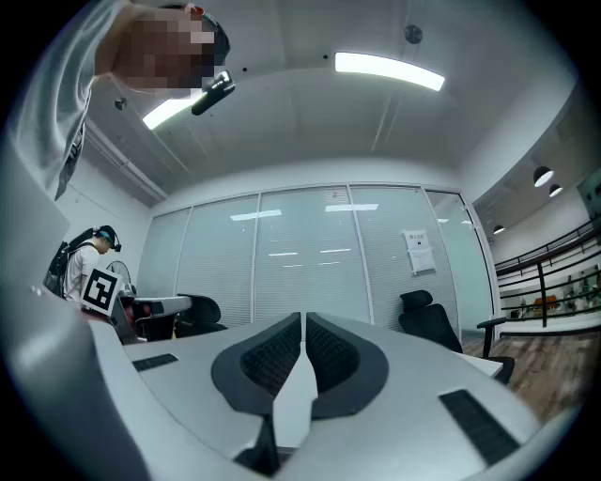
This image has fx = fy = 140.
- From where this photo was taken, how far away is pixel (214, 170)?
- 217 centimeters.
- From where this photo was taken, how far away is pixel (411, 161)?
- 192 centimeters.
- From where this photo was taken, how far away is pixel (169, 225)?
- 187 centimeters.
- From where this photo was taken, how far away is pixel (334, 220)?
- 160 centimeters.
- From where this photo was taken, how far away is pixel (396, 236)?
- 147 centimeters.
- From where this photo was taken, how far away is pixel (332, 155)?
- 203 centimeters.
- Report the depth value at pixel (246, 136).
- 217 centimeters.
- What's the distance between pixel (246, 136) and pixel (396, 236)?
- 291 centimeters.
